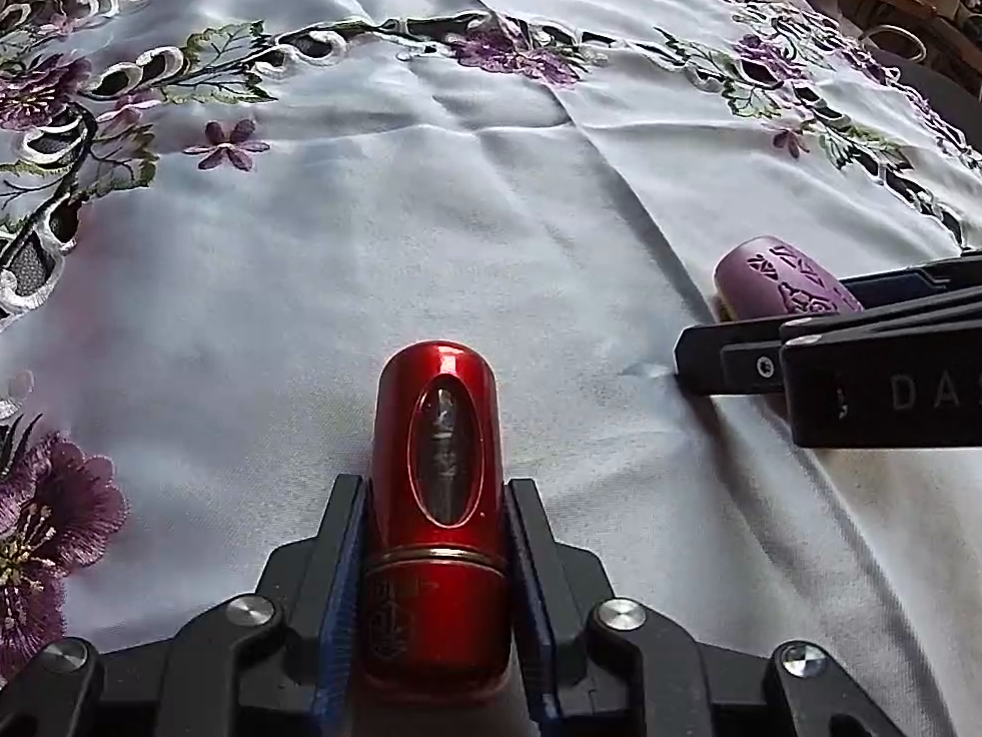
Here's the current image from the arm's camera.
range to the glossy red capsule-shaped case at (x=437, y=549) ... 3.7in.
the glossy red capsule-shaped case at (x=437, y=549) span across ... 0.9in.
